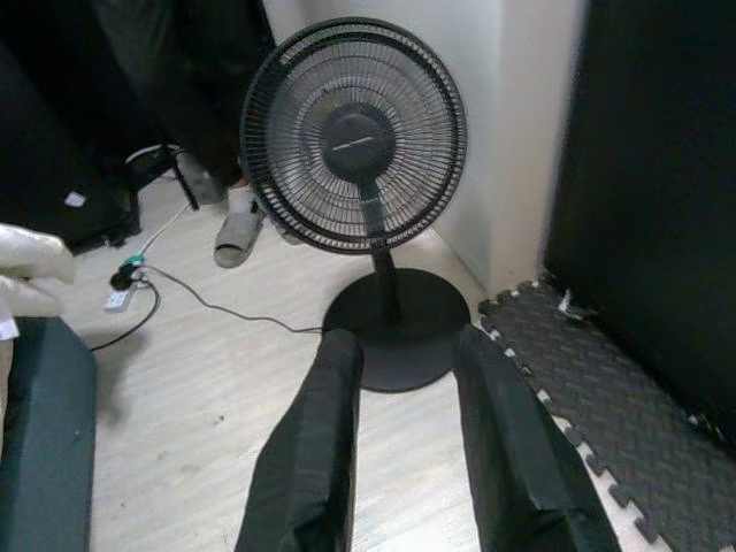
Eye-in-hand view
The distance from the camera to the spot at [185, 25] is 40.5 in.
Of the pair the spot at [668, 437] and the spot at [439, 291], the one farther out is the spot at [439, 291].
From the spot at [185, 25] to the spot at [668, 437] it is 49.2 in.
